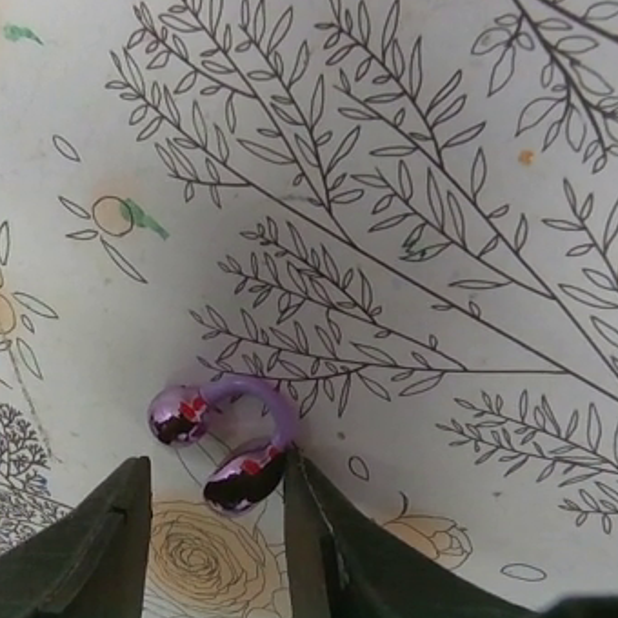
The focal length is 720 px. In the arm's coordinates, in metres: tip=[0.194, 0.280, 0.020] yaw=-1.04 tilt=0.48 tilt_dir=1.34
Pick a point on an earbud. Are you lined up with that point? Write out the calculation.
Earbud: at (249, 473)
Where the gripper would land: (217, 472)
Error right in the image ≈ 0.007 m
Error up in the image ≈ 0.002 m
Image right, in the arm's axes = (cos(yaw), sin(yaw)) = (cos(-1.04), sin(-1.04)) = (0.506, -0.862)
Image up, in the arm's axes = (-sin(yaw), cos(yaw)) = (0.862, 0.506)
Move = error right * image right + error up * image up = 0.007 * (0.506, -0.862) + 0.002 * (0.862, 0.506) = (0.005, -0.005) m
Target = tip + move = (0.194, 0.280) + (0.005, -0.005) = (0.199, 0.275) m
Distance to move = sqrt(0.005^2 + (-0.005)^2) = 0.007 m
Lined up (within 0.02 m)? 0.007 < 0.02, so yes
